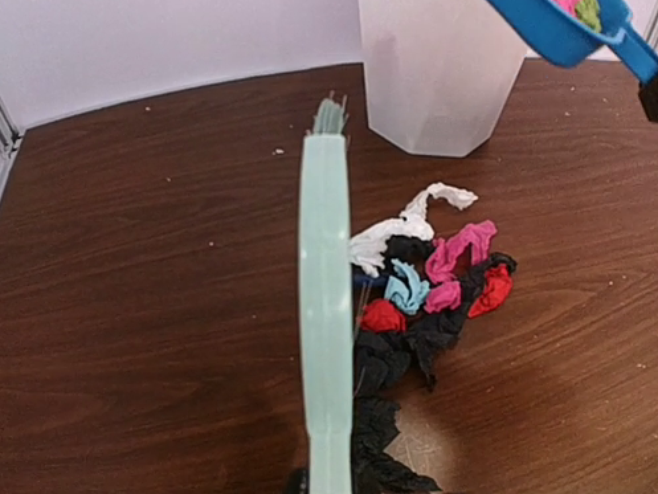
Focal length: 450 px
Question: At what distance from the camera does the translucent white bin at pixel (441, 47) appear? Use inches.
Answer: about 14.6 in

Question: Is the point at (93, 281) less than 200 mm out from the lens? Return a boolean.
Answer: false

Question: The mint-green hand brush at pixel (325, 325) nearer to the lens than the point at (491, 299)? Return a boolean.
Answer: true

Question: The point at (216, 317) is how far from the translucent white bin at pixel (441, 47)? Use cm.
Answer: about 31.1 cm

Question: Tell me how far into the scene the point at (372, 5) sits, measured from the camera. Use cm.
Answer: about 38.4 cm

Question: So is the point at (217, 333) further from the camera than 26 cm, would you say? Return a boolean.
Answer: true

